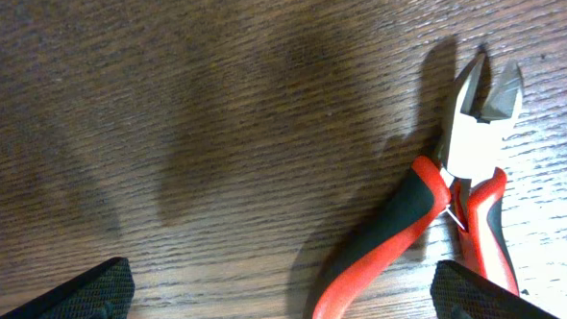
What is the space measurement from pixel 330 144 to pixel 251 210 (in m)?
0.03

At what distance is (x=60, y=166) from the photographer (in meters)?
0.10

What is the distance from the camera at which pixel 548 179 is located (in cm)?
9.1

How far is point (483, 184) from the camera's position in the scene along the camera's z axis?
0.271 feet

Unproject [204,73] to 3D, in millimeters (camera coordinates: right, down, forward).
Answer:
(-22, -24, 87)

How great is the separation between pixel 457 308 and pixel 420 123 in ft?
0.17

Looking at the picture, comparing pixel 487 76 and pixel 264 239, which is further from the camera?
pixel 264 239

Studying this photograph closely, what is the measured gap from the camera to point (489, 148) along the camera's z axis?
0.08m

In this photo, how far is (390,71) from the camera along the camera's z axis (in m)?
0.08

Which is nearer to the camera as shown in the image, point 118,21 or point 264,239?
point 118,21

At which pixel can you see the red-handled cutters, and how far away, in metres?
(469, 148), 0.079 metres

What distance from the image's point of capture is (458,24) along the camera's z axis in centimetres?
7.8

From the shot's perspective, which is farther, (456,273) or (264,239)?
(264,239)

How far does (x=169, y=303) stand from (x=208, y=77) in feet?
0.29

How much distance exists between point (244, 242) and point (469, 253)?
0.07 m

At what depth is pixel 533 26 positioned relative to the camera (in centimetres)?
7.7

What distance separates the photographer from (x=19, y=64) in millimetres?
89

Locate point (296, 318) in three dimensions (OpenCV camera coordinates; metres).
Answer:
(0.005, 0.062, 0.120)
